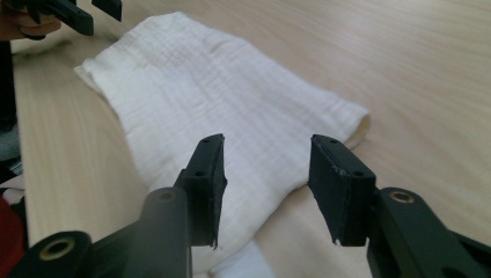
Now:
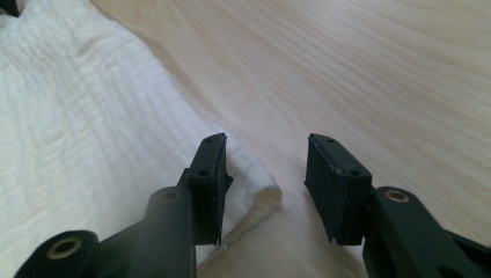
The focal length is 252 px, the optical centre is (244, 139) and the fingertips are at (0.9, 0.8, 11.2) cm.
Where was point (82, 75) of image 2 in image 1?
[213, 65]
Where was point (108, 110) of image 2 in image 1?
[235, 85]
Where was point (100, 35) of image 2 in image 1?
[223, 41]
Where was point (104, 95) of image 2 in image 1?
[231, 77]
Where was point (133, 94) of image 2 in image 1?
[256, 73]
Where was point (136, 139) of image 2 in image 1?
[261, 99]
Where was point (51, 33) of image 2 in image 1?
[184, 41]
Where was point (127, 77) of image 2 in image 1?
[249, 64]
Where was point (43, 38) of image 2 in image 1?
[179, 45]
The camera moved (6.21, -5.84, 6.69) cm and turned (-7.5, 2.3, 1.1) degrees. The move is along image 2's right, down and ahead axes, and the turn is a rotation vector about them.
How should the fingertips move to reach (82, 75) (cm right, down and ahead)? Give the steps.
In image 1: (213, 65)
Lens distortion: small
Corrected for the turn = (213, 65) rotated by (7.5, -2.3, -1.1) degrees = (199, 28)
Shift in x = 199 - 82 = 117 px
Pixels from centre = 199 - 244 = -45 px
Depth = (focal length · move right - pixels from centre · move ahead) / shift = (252 · 6.21 - (-45) · 6.69) / 117 = (1564.92 - (-301.05)) / 117 = 1865.97 / 117 = 15.9 cm
Right of the camera = (x - centre x) · depth / focal length = (82 - 244) · 15.9 / 252 = -10.2 cm
Down from the camera = (y - centre y) · depth / focal length = (75 - 139) · 15.9 / 252 = -4.0 cm
From the fingertips = (right, down, depth) - fingertips = (-10.2, -4.0, 15.9) - (0.9, 0.8, 11.2) = (-11.1, -4.8, 4.7) cm
Between the fingers? no
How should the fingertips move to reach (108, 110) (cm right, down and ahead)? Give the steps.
In image 1: (235, 85)
Lens distortion: small
Corrected for the turn = (235, 85) rotated by (7.5, -2.3, -1.1) degrees = (223, 49)
Shift in x = 223 - 108 = 115 px
Pixels from centre = 223 - 244 = -21 px
Depth = (focal length · move right - pixels from centre · move ahead) / shift = (252 · 6.21 - (-21) · 6.69) / 115 = (1564.92 - (-140.49)) / 115 = 1705.41 / 115 = 14.8 cm
Right of the camera = (x - centre x) · depth / focal length = (108 - 244) · 14.8 / 252 = -8.0 cm
Down from the camera = (y - centre y) · depth / focal length = (110 - 139) · 14.8 / 252 = -1.7 cm
From the fingertips = (right, down, depth) - fingertips = (-8.0, -1.7, 14.8) - (0.9, 0.8, 11.2) = (-8.9, -2.5, 3.6) cm
Between the fingers? no
